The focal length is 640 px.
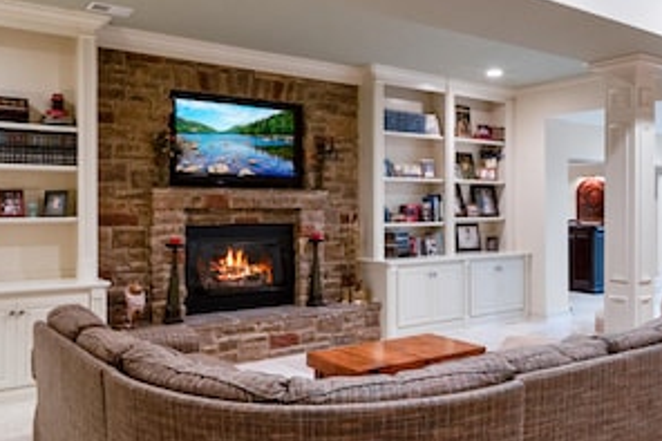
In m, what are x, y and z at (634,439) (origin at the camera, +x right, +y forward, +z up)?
(1.27, 2.52, -0.91)

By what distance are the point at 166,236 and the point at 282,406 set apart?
3.74 metres

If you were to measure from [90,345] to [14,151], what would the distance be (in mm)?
2443

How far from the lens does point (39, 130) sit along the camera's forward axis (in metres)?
4.75

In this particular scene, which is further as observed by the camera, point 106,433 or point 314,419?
point 106,433

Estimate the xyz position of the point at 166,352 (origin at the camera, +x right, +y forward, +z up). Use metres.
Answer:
(-0.60, 2.53, -0.50)

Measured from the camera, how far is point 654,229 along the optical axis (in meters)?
3.84

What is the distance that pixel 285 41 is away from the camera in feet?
17.8

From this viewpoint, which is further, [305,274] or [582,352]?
[305,274]

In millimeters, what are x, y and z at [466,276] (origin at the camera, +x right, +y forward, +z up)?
(1485, 6758, -605)

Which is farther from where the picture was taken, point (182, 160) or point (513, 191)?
point (513, 191)

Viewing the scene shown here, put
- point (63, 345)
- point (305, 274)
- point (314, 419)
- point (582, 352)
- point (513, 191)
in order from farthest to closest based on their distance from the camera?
1. point (513, 191)
2. point (305, 274)
3. point (63, 345)
4. point (582, 352)
5. point (314, 419)

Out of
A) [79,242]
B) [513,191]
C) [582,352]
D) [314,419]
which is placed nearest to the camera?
[314,419]

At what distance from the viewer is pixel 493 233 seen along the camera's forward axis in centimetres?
751

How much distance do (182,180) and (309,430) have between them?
156 inches

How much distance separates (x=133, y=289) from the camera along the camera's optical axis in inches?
205

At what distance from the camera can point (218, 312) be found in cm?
576

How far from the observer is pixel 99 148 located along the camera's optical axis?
5321 millimetres

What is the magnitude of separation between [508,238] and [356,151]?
226 cm

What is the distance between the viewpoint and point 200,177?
18.6ft

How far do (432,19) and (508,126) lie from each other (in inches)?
185

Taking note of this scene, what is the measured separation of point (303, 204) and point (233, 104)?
1102 millimetres

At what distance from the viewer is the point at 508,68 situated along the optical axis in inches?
243
